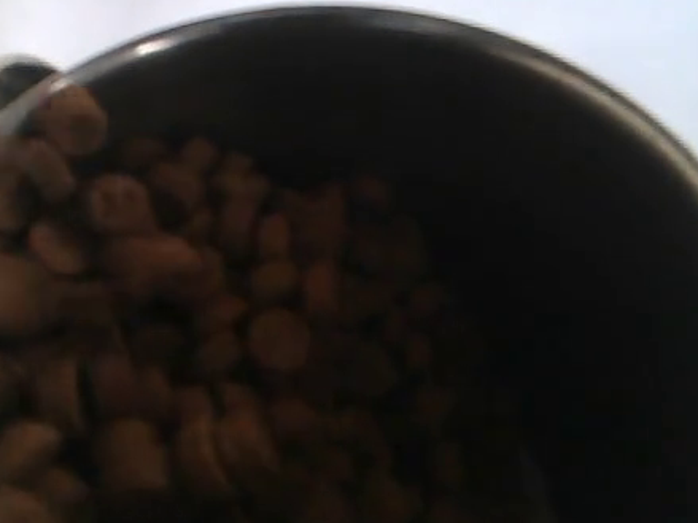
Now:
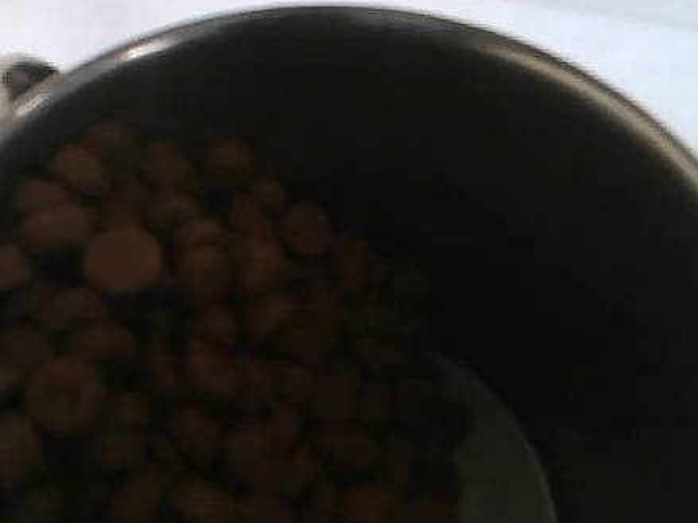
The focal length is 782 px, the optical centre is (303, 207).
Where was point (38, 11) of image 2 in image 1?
out of view
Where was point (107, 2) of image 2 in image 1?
out of view
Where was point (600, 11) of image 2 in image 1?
out of view
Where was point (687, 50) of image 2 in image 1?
out of view
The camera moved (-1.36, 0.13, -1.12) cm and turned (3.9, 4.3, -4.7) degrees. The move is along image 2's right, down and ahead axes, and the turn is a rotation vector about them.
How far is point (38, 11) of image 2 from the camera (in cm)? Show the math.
Same point in image 1: out of view, so can't triangulate
Depth by eye ≈ 54.9 cm
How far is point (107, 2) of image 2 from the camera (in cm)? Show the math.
Same point in image 1: out of view, so can't triangulate
Depth by eye ≈ 54.8 cm
